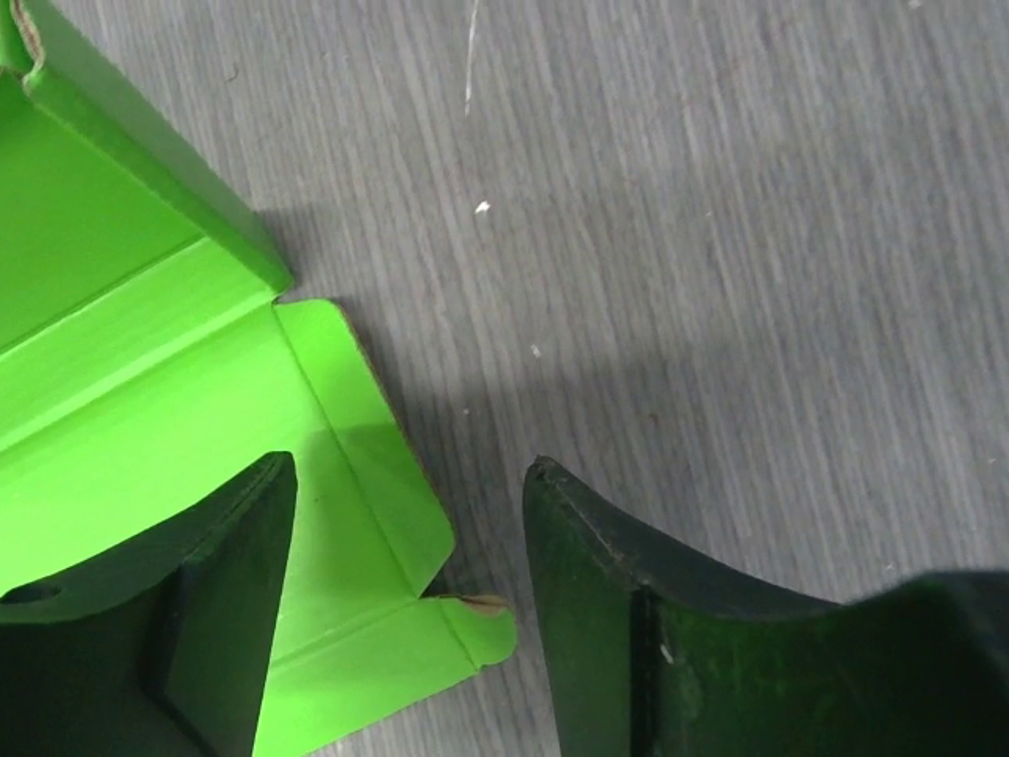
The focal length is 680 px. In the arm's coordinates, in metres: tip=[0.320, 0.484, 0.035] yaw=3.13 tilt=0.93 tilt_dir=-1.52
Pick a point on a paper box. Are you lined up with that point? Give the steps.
Paper box: at (38, 363)
Going straight down, the gripper lands at: (408, 466)
Gap right in the image ≈ -0.097 m
Gap up in the image ≈ 0.026 m
Image right, in the arm's axes = (cos(yaw), sin(yaw)) = (cos(3.13), sin(3.13)) = (-1.000, 0.012)
Image up, in the arm's axes = (-sin(yaw), cos(yaw)) = (-0.012, -1.000)
Move = gap right × image right + gap up × image up = -0.097 × (-1.000, 0.012) + 0.026 × (-0.012, -1.000) = (0.097, -0.027) m
Target = tip + move = (0.320, 0.484) + (0.097, -0.027) = (0.417, 0.457) m
Distance to move = √(0.097² + (-0.027)²) = 0.101 m
Lined up (within 0.02 m)? 0.101 ≥ 0.02, so no
